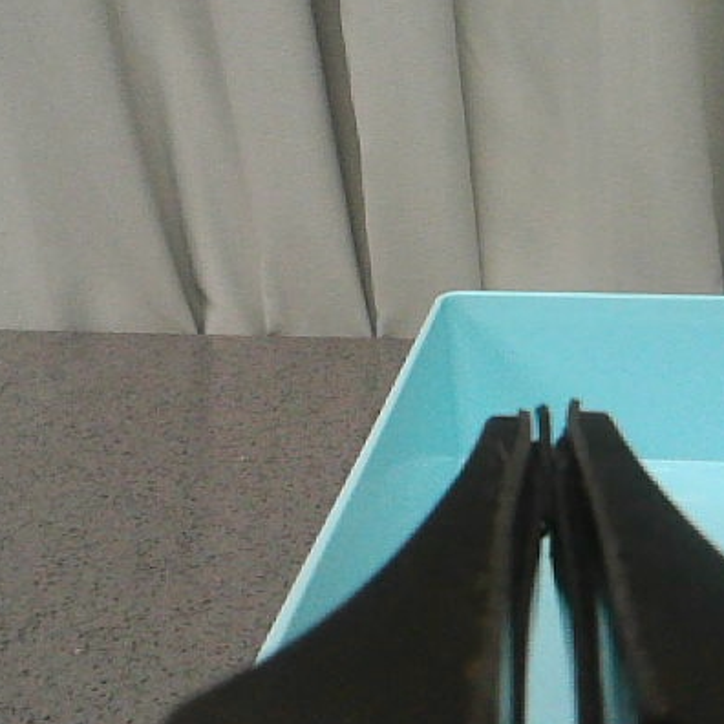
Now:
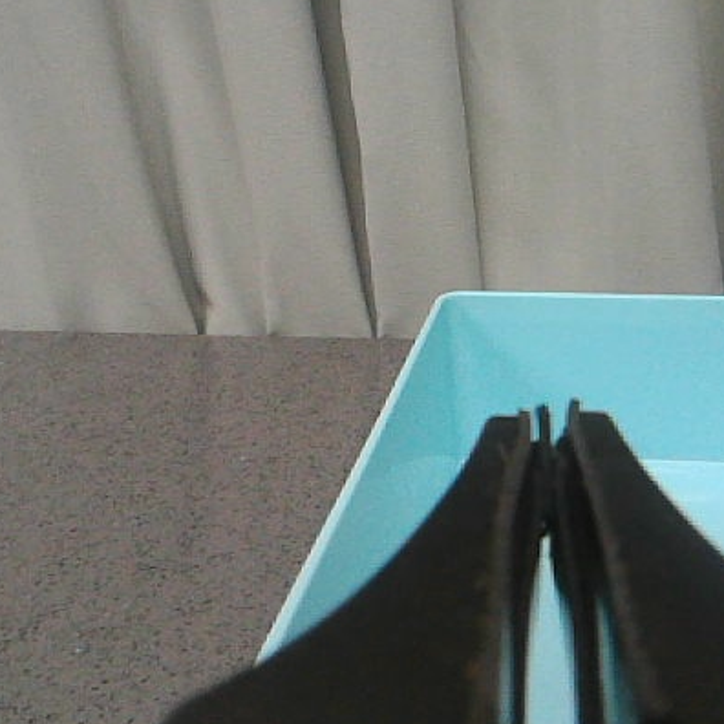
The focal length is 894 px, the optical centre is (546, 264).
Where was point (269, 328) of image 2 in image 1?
[268, 327]
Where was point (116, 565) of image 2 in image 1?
[115, 565]
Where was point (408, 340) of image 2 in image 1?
[408, 340]
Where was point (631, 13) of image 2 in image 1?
[631, 13]
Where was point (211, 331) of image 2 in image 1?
[210, 331]
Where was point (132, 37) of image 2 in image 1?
[132, 37]
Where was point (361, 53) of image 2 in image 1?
[360, 53]
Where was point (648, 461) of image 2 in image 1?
[648, 461]
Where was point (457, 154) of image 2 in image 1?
[457, 154]
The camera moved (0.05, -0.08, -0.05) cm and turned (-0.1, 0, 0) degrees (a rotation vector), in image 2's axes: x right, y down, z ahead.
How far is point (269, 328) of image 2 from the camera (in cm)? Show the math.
In image 1: (268, 327)
Lens distortion: small
With the camera's turn undone = (268, 327) rotated by (0.1, 0, 0) degrees = (268, 325)
Disparity in y = 325 - 328 = -3 px, too small to triangulate
Depth ~ 70.9 cm
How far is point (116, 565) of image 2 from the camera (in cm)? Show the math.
In image 1: (115, 565)
Lens distortion: small
With the camera's turn undone = (115, 565) rotated by (0.1, 0, 0) degrees = (115, 563)
Disparity in y = 563 - 565 = -2 px, too small to triangulate
Depth ~ 43.5 cm
